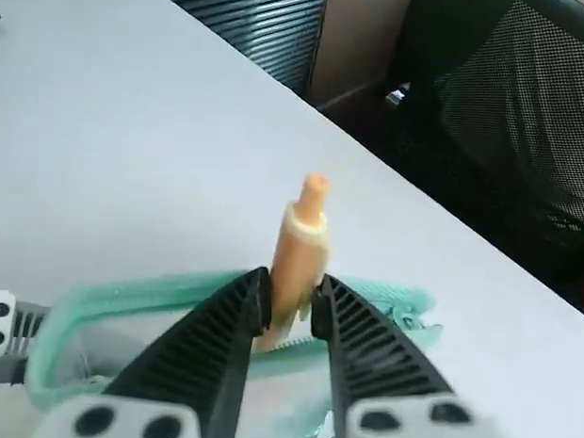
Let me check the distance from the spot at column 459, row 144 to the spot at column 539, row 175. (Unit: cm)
Somewhere around 13.8 cm.

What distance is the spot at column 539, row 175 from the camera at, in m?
Approximately 0.646 m.

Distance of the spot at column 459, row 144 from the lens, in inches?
28.6 in, roughly.

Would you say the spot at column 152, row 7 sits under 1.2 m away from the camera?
Yes

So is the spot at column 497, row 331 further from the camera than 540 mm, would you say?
No

